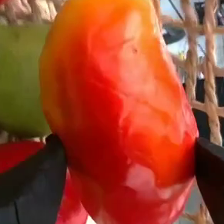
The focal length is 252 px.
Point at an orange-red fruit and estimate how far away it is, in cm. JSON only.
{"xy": [119, 102], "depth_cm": 8.4}
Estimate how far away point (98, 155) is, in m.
0.089
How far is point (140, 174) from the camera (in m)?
0.088
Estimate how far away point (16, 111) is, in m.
0.161
